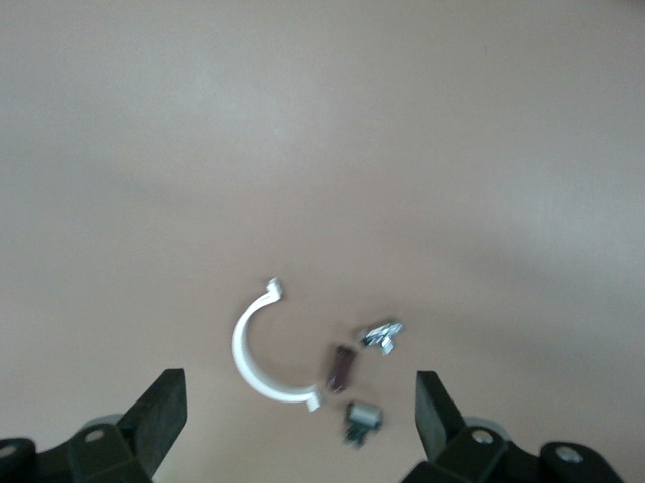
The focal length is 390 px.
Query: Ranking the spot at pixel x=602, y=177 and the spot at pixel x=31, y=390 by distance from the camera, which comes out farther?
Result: the spot at pixel x=31, y=390
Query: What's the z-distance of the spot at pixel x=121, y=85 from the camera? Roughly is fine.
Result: 52 cm
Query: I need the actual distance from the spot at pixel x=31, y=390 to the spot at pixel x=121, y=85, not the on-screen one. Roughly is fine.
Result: 50 cm
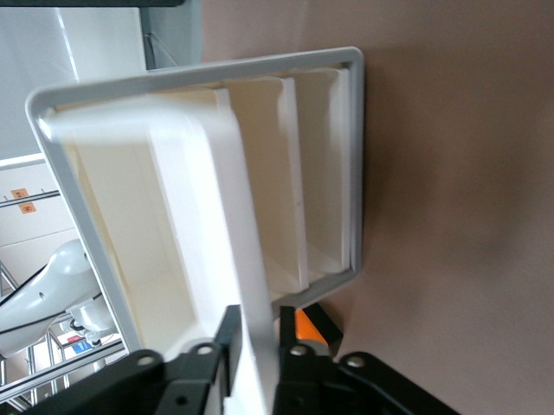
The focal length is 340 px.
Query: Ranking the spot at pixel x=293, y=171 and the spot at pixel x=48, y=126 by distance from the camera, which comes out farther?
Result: the spot at pixel x=293, y=171
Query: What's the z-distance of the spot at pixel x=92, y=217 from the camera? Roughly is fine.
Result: 25 cm
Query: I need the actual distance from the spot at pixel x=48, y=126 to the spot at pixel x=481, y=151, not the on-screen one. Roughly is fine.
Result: 31 cm
